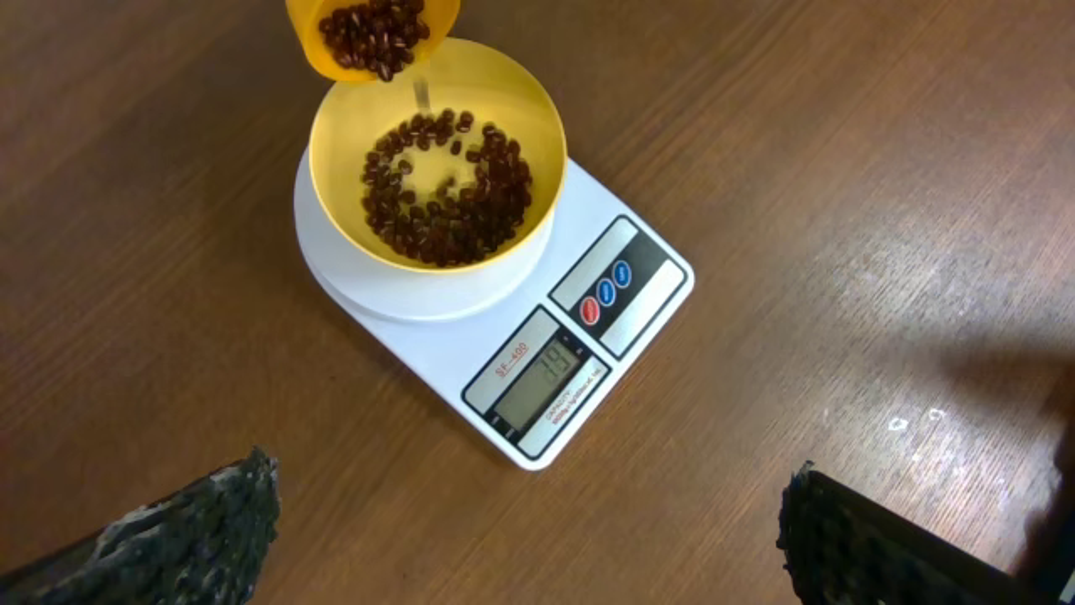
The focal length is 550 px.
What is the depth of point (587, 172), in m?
0.328
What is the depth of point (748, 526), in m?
0.314
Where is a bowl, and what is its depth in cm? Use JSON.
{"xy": [482, 84], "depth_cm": 28.8}
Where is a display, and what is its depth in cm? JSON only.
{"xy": [540, 384], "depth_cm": 30.3}
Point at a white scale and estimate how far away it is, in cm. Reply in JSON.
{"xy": [521, 335], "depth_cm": 30.4}
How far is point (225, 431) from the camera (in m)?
0.304
